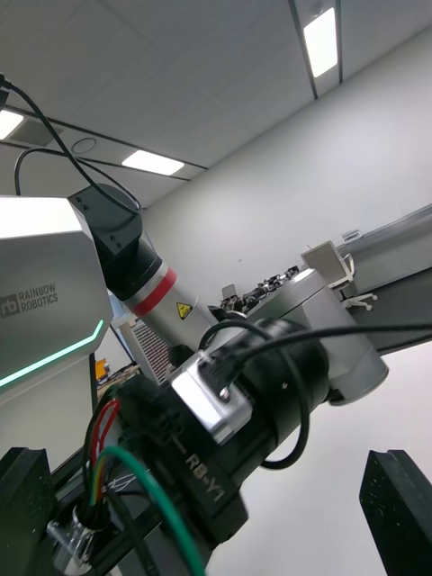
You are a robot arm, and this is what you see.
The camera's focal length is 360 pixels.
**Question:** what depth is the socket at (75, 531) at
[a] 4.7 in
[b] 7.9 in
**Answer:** b

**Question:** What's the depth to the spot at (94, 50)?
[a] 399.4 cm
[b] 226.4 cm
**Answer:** b

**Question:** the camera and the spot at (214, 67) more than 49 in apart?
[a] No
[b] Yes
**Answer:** b

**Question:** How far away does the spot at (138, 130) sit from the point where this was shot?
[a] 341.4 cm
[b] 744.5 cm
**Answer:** a

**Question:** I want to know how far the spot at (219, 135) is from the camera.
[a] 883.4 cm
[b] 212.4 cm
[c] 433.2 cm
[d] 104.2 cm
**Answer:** c

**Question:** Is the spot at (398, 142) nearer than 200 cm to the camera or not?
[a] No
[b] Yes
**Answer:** a

